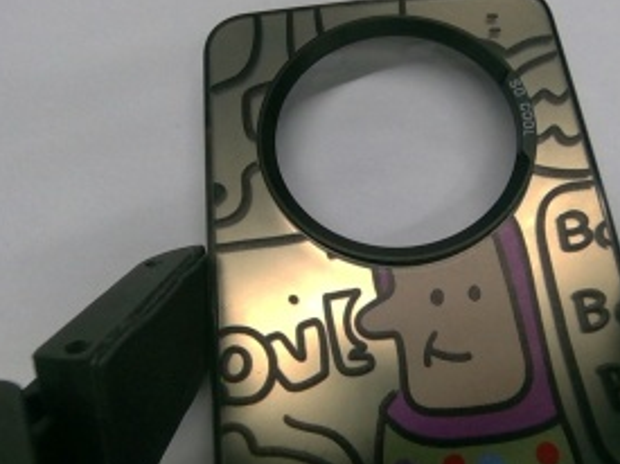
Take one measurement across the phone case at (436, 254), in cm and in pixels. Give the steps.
Real size ≈ 7.5 cm
Edge pixels: (216, 262), (617, 249)
Size in the image = √((617 - 216)² + (262 - 249)²) = 401 px
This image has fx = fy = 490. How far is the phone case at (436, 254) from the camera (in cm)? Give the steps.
Depth = focal length × real size / size in the image = 490 × 7.5 / 401 = 9.2 cm
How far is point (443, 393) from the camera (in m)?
0.086
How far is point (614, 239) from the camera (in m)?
0.093
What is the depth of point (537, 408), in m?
0.084
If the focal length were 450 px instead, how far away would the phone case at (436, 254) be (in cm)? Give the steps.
Depth = focal length × real size / size in the image = 450 × 7.5 / 401 = 8.4 cm
